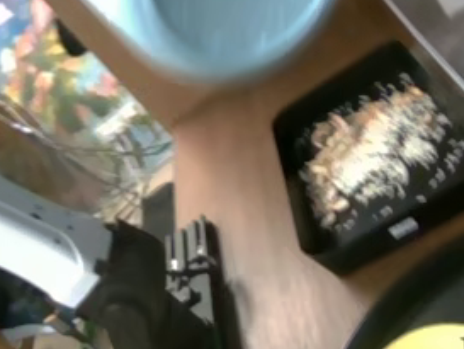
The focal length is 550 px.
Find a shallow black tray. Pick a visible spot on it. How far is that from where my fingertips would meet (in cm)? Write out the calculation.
Where the fingertips would meet: pixel (199, 318), depth ≈ 9.5 cm
Shallow black tray: pixel (378, 230), depth ≈ 47.9 cm
Forward = object depth - fingertip depth = 47.9 - 9.5 = 38.4 cm
Right of the fingertips ≈ 15.4 cm
Down from the fingertips ≈ 6.5 cm
Straight-line distance = sqrt(forward^2 + right^2 + down^2) = sqrt(38.4^2 + 15.4^2 + 6.5^2) = 41.9 cm
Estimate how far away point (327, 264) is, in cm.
49.9
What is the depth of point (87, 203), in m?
2.818
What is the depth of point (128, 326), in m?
0.459
